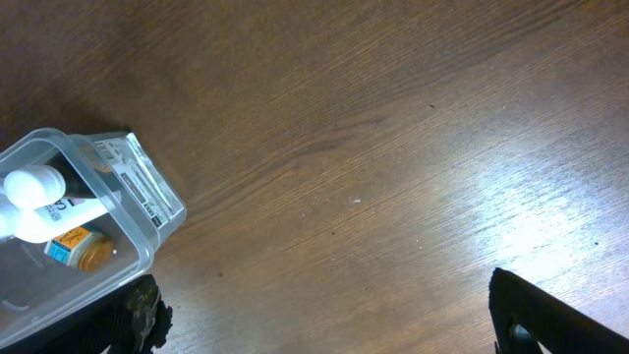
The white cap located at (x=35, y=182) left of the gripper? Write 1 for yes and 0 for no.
1
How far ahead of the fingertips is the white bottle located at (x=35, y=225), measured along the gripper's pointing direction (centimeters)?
13.7
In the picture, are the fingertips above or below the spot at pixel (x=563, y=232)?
below
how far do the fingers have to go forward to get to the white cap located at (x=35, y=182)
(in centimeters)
12.7
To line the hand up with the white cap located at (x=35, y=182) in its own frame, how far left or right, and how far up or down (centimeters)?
left: 19.5; down: 2.6
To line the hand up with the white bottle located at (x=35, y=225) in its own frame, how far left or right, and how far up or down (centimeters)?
left: 21.9; down: 6.8
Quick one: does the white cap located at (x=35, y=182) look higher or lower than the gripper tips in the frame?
higher
